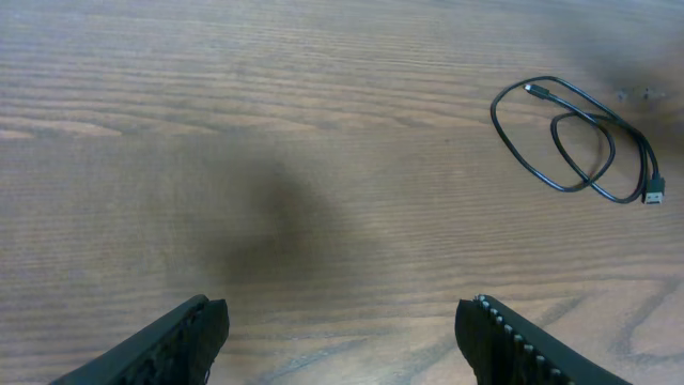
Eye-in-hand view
Operator: State the lateral offset of the small plug near <654, 194> with respect to the gripper tips.
a. 12.6 inches to the right
b. 12.6 inches to the left
Robot: a.
Operator: Distance the end effector must still advance to draw level with the small plug near <654, 194>?
a. 4.7 inches
b. 9.8 inches
Robot: b.
